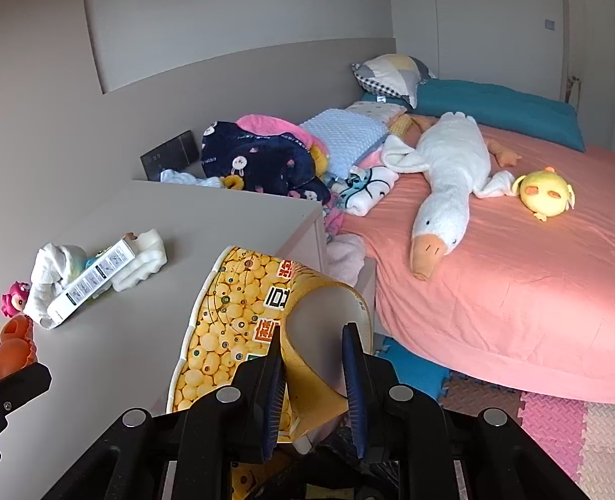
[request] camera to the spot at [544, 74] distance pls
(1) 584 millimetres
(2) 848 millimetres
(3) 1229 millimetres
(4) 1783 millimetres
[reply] (4) 1783 millimetres
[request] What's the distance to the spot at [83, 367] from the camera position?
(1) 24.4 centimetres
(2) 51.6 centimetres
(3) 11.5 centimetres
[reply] (1) 24.4 centimetres
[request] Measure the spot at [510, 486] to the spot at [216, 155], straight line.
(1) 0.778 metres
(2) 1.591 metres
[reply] (1) 0.778 metres
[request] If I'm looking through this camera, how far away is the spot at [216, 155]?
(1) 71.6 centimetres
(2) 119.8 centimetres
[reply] (1) 71.6 centimetres
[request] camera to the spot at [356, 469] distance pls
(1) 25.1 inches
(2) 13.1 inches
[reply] (1) 25.1 inches
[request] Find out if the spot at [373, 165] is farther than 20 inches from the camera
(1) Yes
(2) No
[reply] (1) Yes
